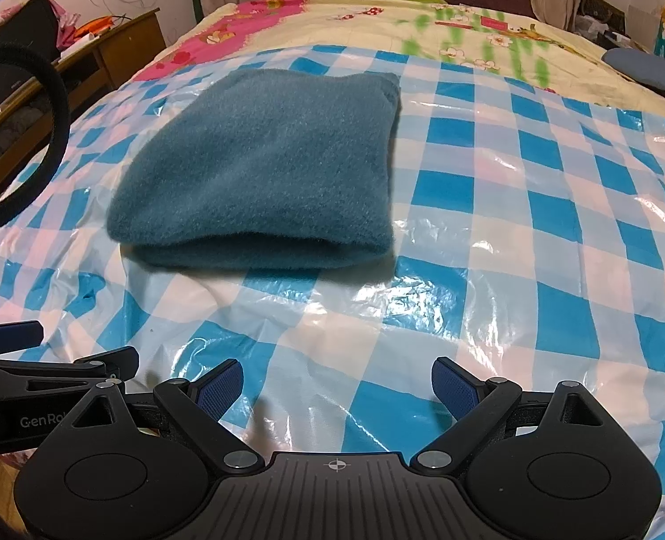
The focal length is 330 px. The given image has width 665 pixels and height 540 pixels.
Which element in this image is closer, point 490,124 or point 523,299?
point 523,299

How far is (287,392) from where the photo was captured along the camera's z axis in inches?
6.75

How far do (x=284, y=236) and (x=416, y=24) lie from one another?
0.620m

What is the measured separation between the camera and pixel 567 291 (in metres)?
0.207

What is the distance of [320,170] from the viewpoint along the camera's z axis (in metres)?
0.221

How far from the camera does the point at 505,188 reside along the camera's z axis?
0.904 ft

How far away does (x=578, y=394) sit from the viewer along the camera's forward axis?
0.071 metres

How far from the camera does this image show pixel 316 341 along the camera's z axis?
21.3 centimetres

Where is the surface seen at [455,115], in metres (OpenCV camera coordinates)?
(0.150, -0.192, 0.356)

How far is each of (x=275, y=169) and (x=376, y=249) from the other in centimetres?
9.0

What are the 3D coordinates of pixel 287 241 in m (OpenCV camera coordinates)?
(-0.031, -0.020, 0.228)

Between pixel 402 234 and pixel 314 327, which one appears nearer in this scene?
pixel 314 327

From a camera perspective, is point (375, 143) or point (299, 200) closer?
point (299, 200)

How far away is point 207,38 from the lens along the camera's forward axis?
0.720 meters

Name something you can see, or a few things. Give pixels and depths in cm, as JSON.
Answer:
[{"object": "floral bedspread", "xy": [427, 26], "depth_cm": 52.4}]

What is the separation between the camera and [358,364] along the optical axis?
196 mm

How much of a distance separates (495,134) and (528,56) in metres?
0.305

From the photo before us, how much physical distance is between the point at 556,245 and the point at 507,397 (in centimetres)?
21.7
